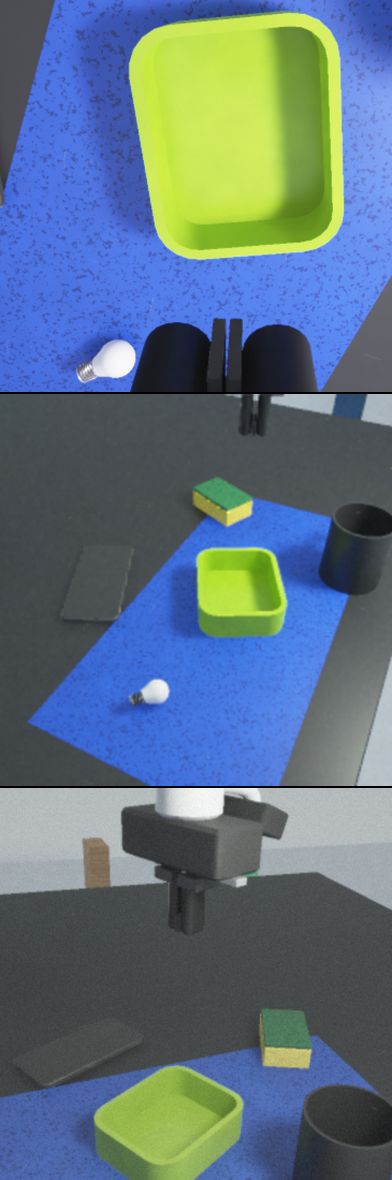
lens-to-bulb at pixel (109, 362) distance ... 0.36 meters
est. distance the bulb at pixel (109, 362) to the tray at pixel (241, 133) ... 0.18 meters
the tray at pixel (241, 133) depth estimate ... 0.31 meters
estimated 3D distance, point (222, 4) to point (321, 150) ... 0.10 meters
depth at point (92, 77) ... 0.31 meters
camera-to-point (2, 129) distance ... 0.33 meters
point (262, 71) camera range ... 0.30 meters
